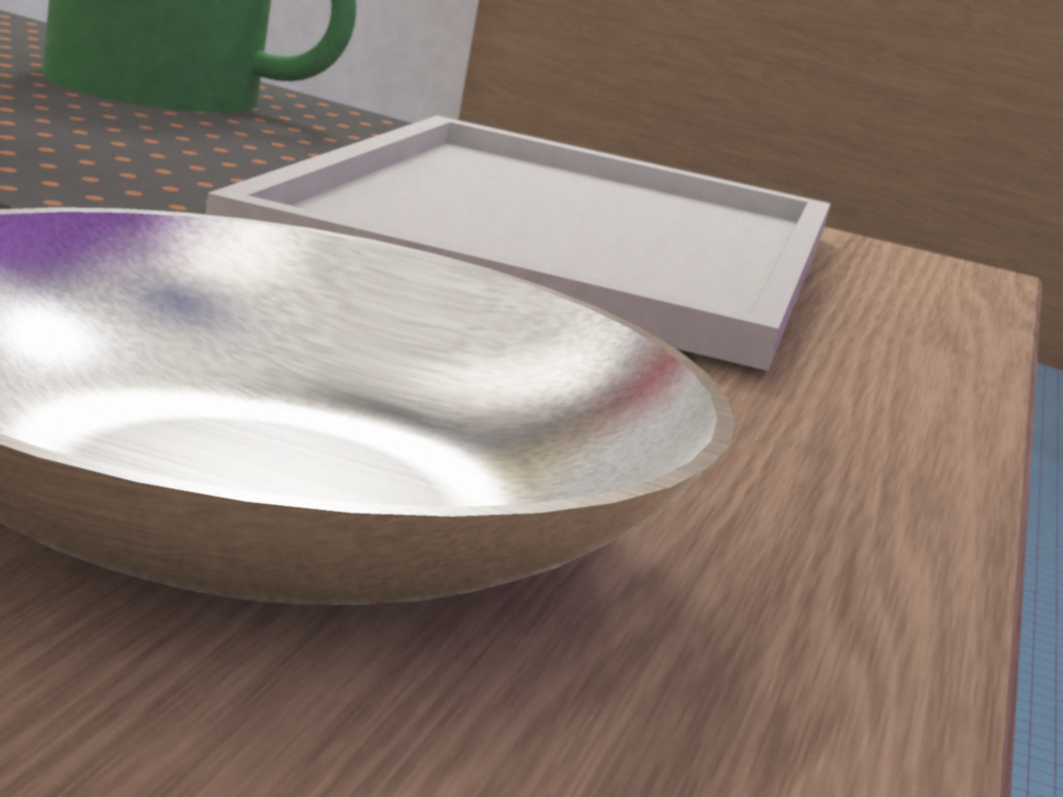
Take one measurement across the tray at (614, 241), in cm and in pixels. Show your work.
Physical span ~ 16.0 cm
Edge pixels: (293, 164), (801, 287)
Span in the image = sqrt((801 - 293)**2 + (287 - 164)**2) = 523 px
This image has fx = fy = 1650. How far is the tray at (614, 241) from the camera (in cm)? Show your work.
Depth = focal length * physical span / span in the image = 1650 * 16.0 / 523 = 50.5 cm
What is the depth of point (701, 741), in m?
0.238
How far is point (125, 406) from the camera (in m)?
0.312
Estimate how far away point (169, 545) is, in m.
0.216
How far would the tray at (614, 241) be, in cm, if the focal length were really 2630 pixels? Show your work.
Depth = focal length * physical span / span in the image = 2630 * 16.0 / 523 = 80.5 cm
